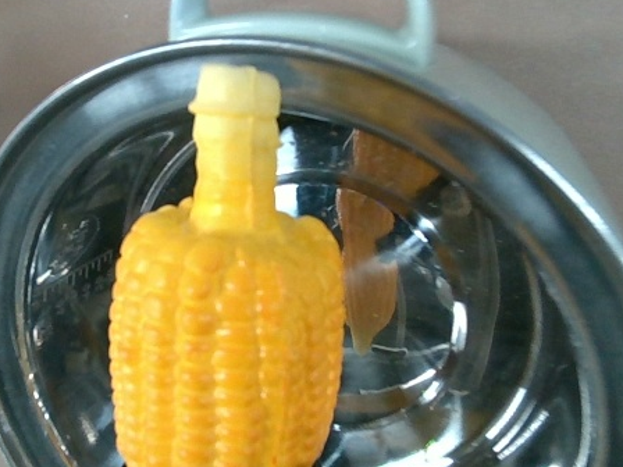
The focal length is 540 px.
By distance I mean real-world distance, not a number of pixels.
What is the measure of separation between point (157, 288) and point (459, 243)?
0.569ft

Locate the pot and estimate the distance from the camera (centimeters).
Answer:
[427, 321], 26.2 centimeters

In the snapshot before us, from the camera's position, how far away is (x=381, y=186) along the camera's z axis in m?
0.243

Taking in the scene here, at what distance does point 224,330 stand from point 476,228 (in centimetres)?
16.8

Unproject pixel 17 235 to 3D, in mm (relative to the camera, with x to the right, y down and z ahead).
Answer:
(-102, 1, 178)

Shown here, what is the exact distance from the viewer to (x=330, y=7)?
0.842 ft

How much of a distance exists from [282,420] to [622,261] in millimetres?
85

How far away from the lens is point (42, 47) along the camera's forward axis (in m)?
0.298

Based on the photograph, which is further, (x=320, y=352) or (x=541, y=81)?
(x=541, y=81)

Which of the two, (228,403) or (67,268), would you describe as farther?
(67,268)

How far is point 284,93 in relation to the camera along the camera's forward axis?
139mm

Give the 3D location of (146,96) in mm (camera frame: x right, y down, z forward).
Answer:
(-47, -39, 149)

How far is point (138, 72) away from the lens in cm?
14.4

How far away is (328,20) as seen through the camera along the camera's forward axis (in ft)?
0.845

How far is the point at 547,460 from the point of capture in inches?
8.09

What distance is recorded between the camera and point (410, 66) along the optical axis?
0.133 meters

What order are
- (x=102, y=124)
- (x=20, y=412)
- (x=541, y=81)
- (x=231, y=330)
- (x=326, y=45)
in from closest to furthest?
(x=231, y=330) → (x=326, y=45) → (x=102, y=124) → (x=20, y=412) → (x=541, y=81)

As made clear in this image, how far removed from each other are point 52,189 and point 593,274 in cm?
15.9
